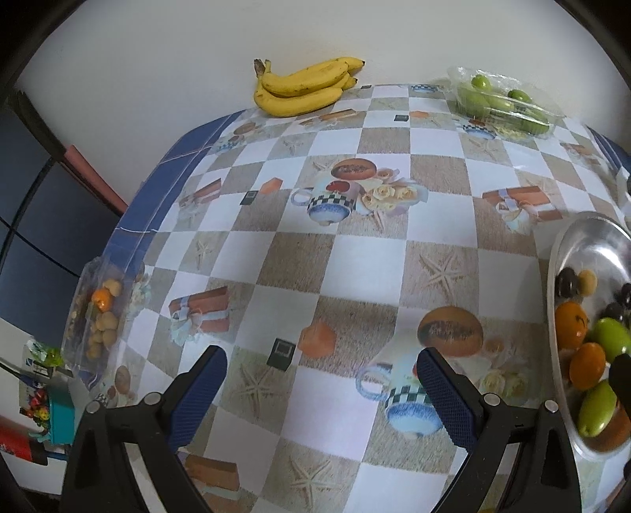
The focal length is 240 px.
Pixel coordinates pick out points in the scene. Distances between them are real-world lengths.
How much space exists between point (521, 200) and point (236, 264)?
315 mm

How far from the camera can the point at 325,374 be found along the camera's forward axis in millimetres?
173

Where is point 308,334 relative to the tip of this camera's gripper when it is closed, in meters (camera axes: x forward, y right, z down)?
(0.061, -0.009, 0.011)

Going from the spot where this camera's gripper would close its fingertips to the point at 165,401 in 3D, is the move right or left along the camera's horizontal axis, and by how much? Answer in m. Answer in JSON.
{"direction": "left", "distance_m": 0.052}

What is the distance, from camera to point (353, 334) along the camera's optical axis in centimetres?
18.2

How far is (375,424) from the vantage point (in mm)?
147

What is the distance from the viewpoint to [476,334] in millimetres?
152

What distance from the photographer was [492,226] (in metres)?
0.181

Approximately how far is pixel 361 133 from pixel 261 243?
0.668 feet

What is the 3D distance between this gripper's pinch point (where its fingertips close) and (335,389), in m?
0.061

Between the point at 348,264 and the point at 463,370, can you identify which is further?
the point at 348,264

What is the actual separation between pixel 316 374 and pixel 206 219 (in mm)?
252

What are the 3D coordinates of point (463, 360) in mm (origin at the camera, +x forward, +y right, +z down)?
(147, 105, 60)

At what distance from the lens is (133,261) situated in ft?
1.095

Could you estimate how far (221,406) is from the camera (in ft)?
0.604

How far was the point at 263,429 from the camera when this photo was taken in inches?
6.52

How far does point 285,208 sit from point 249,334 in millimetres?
142

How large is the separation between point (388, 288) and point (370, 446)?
124mm

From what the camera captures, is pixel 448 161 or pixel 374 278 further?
pixel 448 161

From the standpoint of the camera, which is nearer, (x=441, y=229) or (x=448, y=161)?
(x=441, y=229)

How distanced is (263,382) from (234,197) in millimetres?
239

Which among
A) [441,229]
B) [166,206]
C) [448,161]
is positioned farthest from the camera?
[166,206]

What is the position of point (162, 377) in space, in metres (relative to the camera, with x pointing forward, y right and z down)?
(0.216, -0.179, 0.113)

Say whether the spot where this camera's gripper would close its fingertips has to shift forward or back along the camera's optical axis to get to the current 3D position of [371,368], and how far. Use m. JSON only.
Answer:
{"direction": "forward", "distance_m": 0.035}

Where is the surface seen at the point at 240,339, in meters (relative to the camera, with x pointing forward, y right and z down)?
(0.208, -0.072, 0.056)

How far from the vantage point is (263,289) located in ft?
0.736

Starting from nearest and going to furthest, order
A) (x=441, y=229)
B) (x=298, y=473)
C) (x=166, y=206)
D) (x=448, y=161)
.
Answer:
(x=298, y=473) < (x=441, y=229) < (x=448, y=161) < (x=166, y=206)
